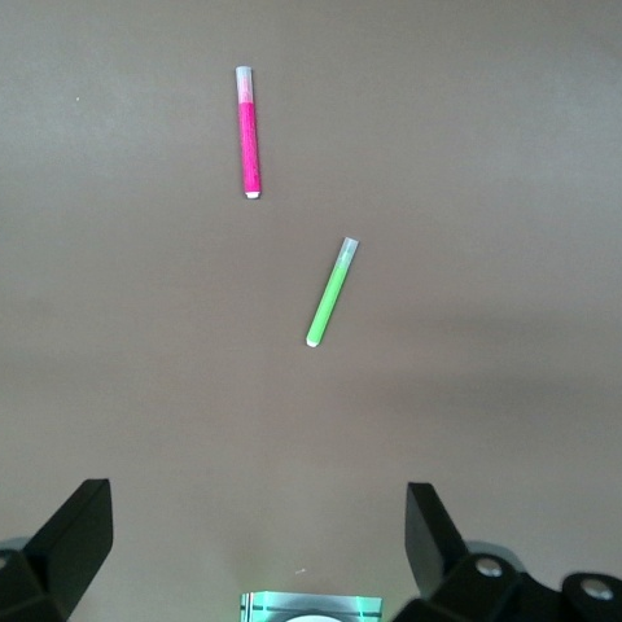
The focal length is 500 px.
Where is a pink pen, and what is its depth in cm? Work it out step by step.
Position in the image: (244, 71)
Endpoints: (243, 66), (253, 198)
Span in the image = sqrt((253 - 243)^2 + (198 - 66)^2) = 132 px
Physical span: about 13.5 cm
Depth = focal length * physical span / span in the image = 500 * 13.5 / 132 = 51.1 cm
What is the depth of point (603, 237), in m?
0.565
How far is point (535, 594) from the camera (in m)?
0.103
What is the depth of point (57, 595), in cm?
11.8
